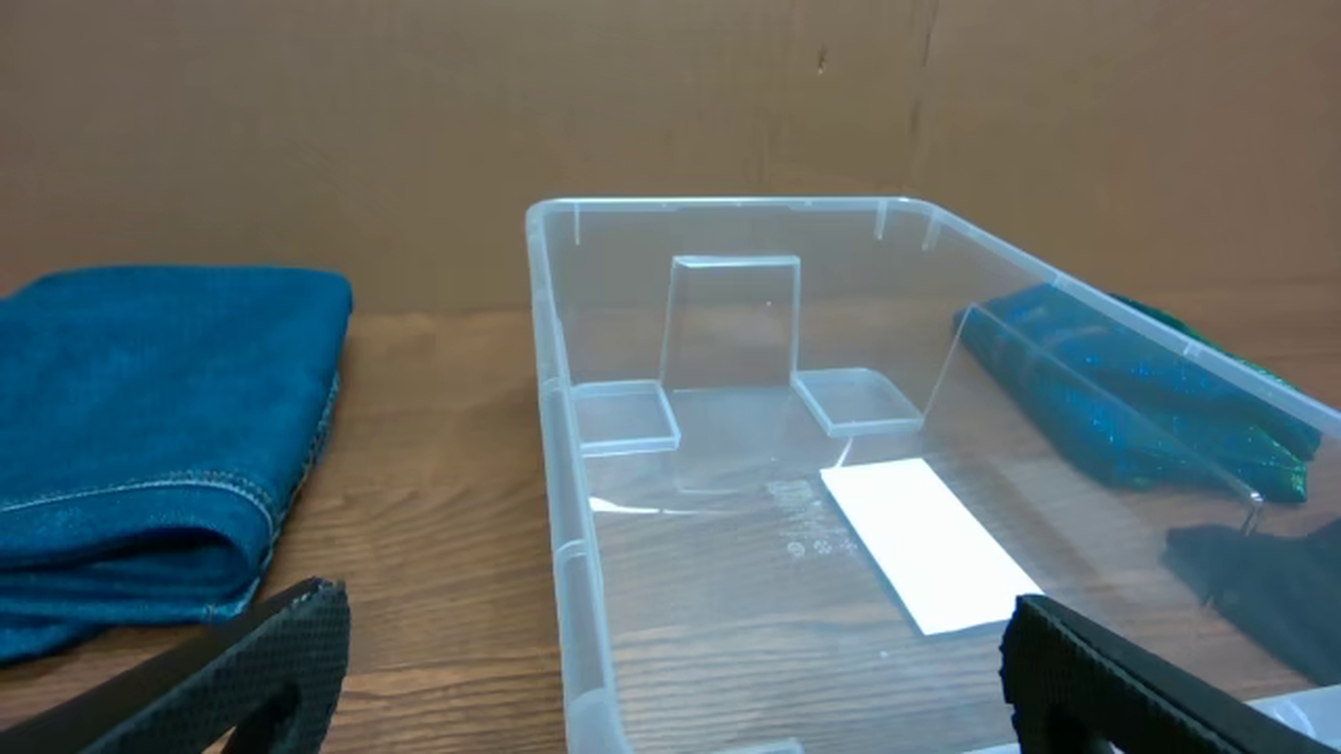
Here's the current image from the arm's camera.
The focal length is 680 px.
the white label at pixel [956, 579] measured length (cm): 12
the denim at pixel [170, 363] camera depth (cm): 38
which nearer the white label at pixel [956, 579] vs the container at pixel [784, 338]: white label
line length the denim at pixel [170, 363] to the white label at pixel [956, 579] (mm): 445
